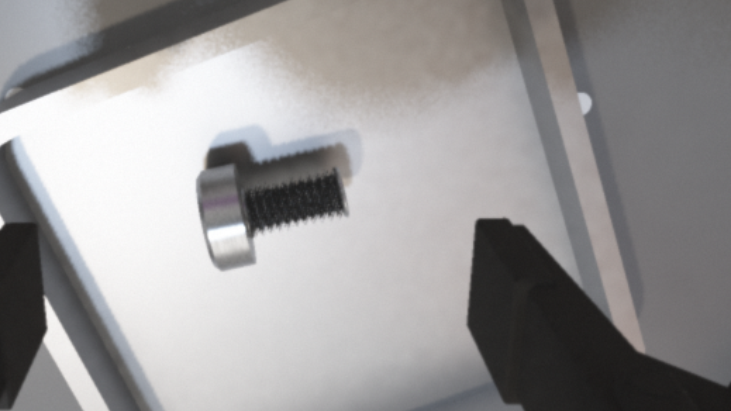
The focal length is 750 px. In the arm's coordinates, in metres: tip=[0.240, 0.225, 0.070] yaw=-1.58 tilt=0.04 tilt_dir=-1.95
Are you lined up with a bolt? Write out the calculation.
Bolt: pixel (252, 211)
Spot straight below the gripper: (242, 109)
Offset right in the image ≈ 0.002 m
Offset up in the image ≈ -0.025 m
Image right, in the arm's axes = (cos(yaw), sin(yaw)) = (cos(-1.58), sin(-1.58)) = (-0.009, -1.000)
Image up, in the arm's axes = (-sin(yaw), cos(yaw)) = (1.000, -0.009)
Move = offset right × image right + offset up × image up = 0.002 × (-0.009, -1.000) + (-0.025) × (1.000, -0.009) = (-0.025, -0.002) m
New position = tip + move = (0.240, 0.225) + (-0.025, -0.002) = (0.215, 0.223) m
Distance to move = √((-0.025)² + (-0.002)²) = 0.025 m
Lined up (within 0.02 m)? 0.025 ≥ 0.02, so no
